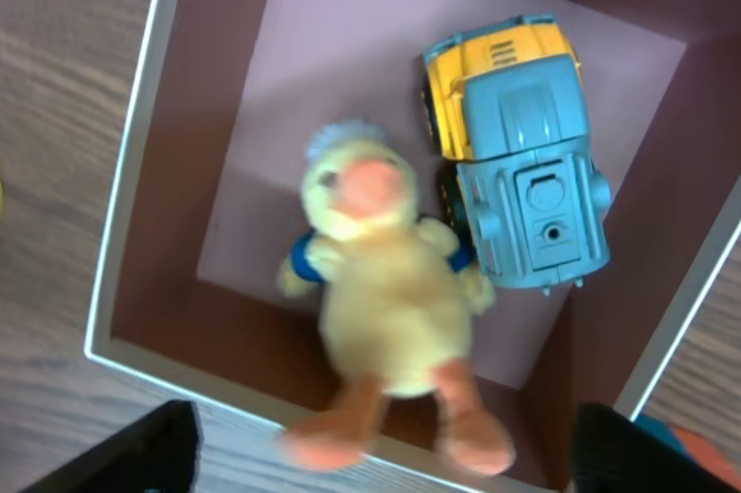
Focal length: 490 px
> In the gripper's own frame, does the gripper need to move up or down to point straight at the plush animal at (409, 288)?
Down.
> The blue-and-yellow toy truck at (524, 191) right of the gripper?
Yes.
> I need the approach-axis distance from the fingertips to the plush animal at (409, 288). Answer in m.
0.098 metres.
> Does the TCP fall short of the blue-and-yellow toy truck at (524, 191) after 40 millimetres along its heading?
Yes.
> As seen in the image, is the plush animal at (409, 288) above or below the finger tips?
Above.
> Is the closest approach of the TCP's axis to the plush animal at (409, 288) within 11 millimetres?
No.
